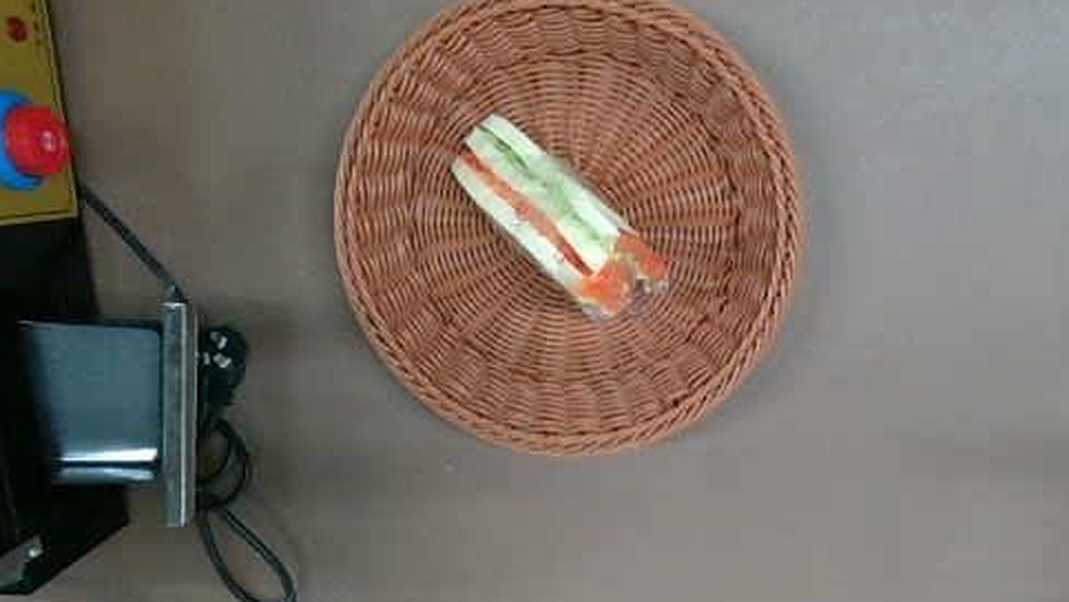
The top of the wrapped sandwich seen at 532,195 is 7 centimeters above the table.
